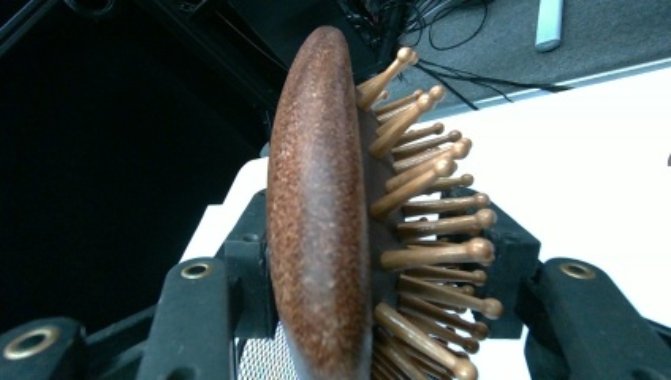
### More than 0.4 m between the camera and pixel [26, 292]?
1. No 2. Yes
2. Yes

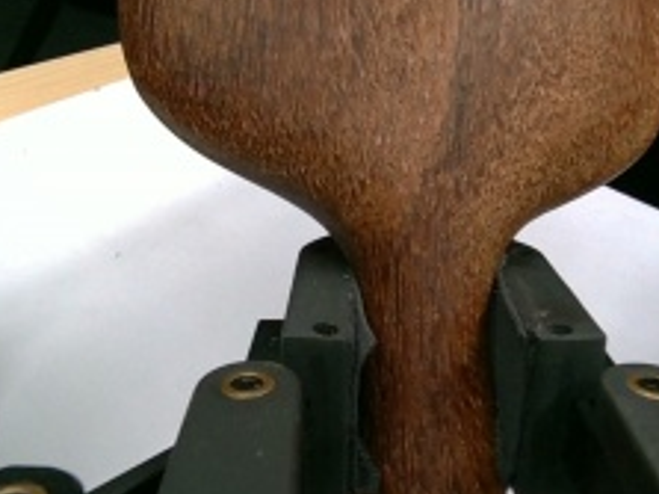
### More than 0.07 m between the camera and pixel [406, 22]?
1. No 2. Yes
2. Yes

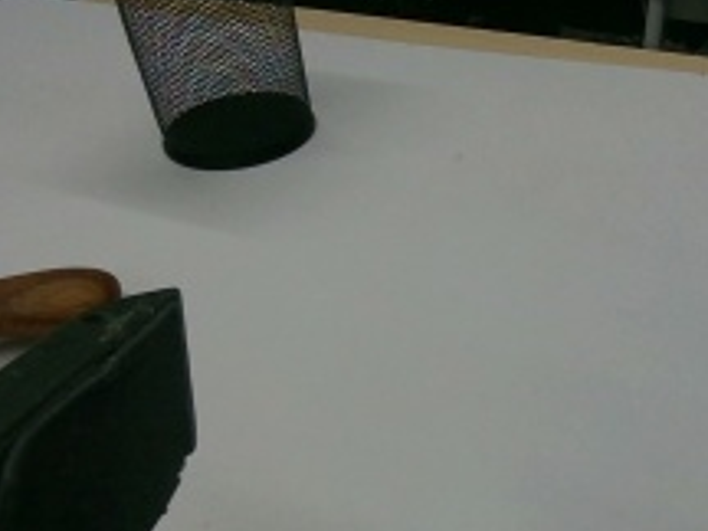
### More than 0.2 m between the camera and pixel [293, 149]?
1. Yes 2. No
1. Yes

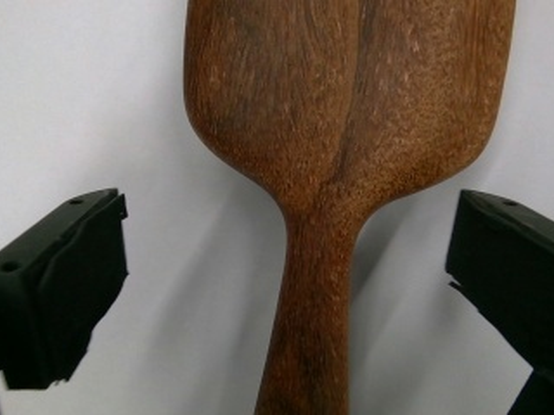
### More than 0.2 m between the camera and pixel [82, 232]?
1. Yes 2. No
2. No

